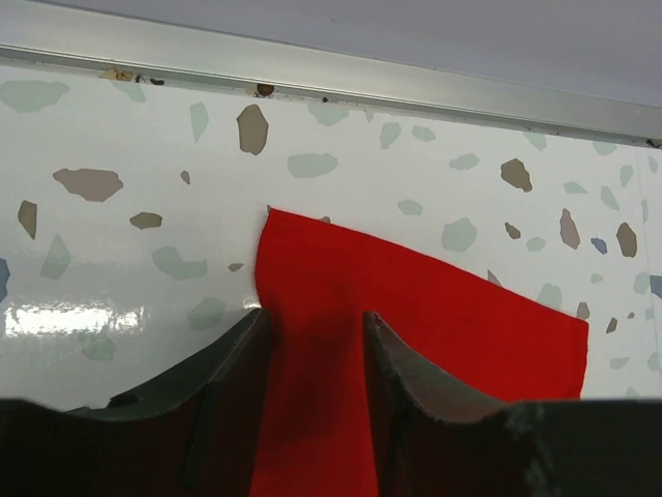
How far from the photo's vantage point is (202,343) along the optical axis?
0.477ft

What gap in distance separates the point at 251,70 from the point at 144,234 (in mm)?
86

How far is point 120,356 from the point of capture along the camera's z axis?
0.449 feet

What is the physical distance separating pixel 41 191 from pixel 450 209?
0.159 meters

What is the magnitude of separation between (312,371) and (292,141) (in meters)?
0.091

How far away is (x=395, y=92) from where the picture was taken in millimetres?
196

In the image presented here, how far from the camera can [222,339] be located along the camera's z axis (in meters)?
0.111

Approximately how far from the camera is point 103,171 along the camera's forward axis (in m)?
0.142

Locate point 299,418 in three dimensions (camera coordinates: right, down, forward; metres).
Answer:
(-0.014, 0.062, 0.149)

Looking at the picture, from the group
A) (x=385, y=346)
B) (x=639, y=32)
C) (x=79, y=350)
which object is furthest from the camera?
(x=639, y=32)

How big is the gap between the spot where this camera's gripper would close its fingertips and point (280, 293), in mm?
17

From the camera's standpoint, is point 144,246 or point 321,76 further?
point 321,76

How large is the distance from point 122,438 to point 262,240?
11.3 centimetres

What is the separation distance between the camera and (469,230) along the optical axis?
186 millimetres

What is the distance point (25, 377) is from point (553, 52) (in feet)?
0.867

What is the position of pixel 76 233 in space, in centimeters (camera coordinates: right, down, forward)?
(-9.0, -0.6, 13.7)

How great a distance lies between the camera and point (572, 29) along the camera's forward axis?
0.190m

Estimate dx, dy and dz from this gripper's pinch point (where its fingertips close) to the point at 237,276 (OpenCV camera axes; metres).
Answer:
(-0.030, -0.015, 0.004)

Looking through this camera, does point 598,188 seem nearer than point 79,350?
No

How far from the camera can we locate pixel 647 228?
0.727ft

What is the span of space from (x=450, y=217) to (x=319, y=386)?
94 millimetres

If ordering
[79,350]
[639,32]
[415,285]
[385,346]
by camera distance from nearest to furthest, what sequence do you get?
[385,346]
[79,350]
[415,285]
[639,32]

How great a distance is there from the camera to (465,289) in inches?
7.01

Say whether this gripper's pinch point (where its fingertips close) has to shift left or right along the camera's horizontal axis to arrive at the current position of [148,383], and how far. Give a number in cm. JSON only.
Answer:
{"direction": "left", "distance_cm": 3.1}

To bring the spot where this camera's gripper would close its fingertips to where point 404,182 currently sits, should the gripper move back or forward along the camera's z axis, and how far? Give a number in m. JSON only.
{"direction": "forward", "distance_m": 0.030}

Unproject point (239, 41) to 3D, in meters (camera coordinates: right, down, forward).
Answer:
(-0.043, -0.092, 0.176)

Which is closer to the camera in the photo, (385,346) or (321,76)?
(385,346)
